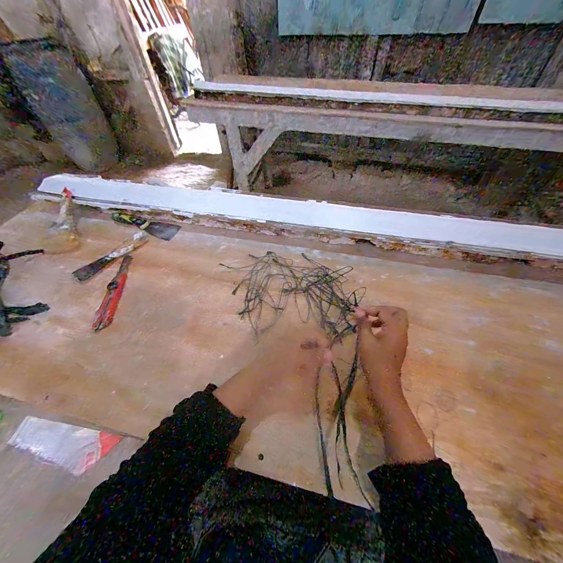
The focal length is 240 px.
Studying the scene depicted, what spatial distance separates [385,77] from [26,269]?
7.430 ft

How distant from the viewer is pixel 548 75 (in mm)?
1345

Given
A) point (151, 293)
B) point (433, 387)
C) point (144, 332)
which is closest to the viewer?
point (433, 387)

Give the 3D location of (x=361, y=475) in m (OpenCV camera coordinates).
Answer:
(0.104, 0.252, 0.312)

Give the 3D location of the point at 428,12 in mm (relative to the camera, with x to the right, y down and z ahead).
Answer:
(867, -1588, 1421)

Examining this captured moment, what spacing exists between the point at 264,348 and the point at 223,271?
205mm

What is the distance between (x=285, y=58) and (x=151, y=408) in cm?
223.0

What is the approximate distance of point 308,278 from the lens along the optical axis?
0.519m

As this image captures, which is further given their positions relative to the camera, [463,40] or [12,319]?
[463,40]

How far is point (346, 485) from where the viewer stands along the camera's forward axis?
1.020 ft

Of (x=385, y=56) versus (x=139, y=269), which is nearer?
(x=139, y=269)

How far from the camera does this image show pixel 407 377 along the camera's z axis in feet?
1.284

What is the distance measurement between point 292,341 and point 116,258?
0.452m

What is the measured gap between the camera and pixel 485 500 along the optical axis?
0.988ft

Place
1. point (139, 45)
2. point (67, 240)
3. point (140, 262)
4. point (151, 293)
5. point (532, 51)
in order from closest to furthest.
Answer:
point (151, 293), point (140, 262), point (67, 240), point (532, 51), point (139, 45)

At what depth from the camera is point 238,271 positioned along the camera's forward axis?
537 millimetres

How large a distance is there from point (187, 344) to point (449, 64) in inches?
91.56

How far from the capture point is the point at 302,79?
5.815 feet

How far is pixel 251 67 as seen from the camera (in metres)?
1.698

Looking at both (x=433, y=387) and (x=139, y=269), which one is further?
(x=139, y=269)

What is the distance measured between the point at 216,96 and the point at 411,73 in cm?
141.1

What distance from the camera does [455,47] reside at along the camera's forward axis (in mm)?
1520

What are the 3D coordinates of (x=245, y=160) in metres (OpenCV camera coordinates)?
(-0.207, -0.700, 1.396)
